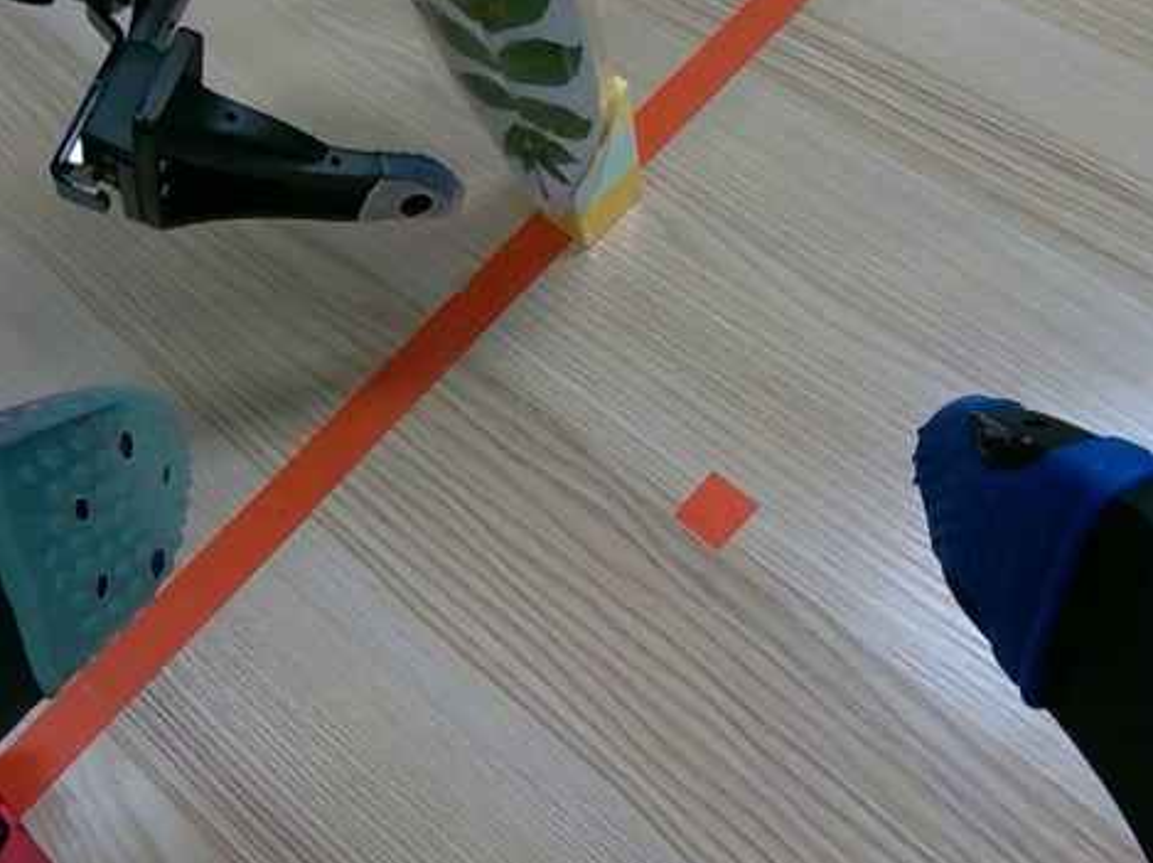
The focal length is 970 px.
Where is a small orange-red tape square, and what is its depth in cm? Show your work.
Pixel: (714, 507)
Opposite edges: (693, 535), (736, 487)
Span in the image = √((736 − 693)² + (535 − 487)²) = 64 px
Physical span ≈ 2.1 cm
Depth = focal length × physical span ÷ span in the image = 970 × 2.1 ÷ 64 = 31.8 cm
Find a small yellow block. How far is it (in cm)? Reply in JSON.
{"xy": [606, 183], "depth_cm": 34.0}
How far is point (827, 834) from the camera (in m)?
0.275
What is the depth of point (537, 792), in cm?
28.6
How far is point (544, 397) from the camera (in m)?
0.339
